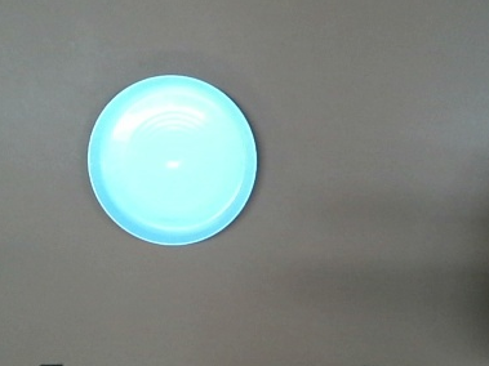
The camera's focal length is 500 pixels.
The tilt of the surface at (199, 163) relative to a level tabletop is 2°.
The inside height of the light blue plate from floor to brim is 1.0 centimeters.
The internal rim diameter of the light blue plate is 17.1 centimeters.
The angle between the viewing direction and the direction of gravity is 4°.
